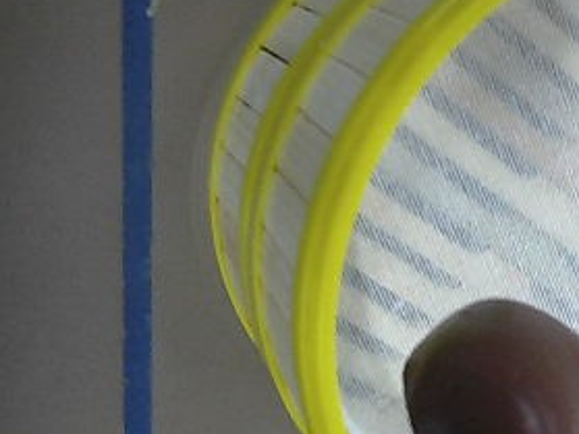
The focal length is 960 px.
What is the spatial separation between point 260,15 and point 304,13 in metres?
0.032

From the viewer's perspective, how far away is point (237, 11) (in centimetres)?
33.2

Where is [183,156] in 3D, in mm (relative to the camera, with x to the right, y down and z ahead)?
(-36, -21, 345)

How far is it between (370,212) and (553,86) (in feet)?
0.218

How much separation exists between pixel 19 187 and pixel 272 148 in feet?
0.341

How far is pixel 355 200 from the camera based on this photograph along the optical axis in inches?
9.06

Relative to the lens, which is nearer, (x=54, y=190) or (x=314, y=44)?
(x=314, y=44)

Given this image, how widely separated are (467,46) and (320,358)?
95 mm

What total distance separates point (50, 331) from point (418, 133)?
15.9cm

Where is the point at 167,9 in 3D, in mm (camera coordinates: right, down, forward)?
(-40, -70, 327)

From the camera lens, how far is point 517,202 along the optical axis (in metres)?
0.285

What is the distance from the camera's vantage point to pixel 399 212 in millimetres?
275

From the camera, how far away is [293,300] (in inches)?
9.71

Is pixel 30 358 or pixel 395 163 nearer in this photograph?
pixel 395 163

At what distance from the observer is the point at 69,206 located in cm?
34.2

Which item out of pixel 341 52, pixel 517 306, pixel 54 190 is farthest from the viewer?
pixel 54 190

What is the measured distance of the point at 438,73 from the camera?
0.265 meters

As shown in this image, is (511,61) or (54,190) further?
(54,190)

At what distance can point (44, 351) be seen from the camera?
357 mm

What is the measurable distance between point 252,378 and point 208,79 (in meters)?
0.118

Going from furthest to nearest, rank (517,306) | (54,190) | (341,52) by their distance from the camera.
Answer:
(54,190)
(341,52)
(517,306)

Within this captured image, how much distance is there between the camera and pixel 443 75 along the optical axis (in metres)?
0.266

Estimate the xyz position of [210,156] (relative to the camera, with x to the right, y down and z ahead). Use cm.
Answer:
(-2.7, -2.1, 34.7)
